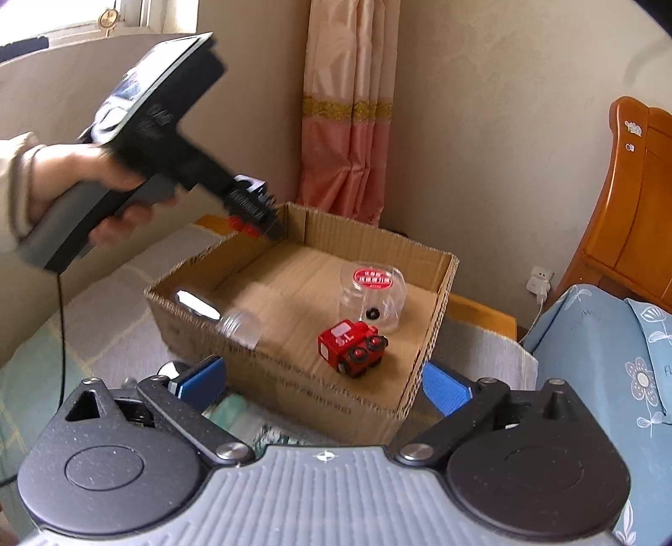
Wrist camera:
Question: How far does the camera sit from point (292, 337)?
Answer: 32.5 centimeters

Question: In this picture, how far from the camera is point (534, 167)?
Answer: 79.1 centimeters

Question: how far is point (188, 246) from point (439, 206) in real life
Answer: 87.4 centimeters

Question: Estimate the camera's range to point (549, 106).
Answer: 65.7 centimeters

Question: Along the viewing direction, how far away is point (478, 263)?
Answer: 107.0 centimeters

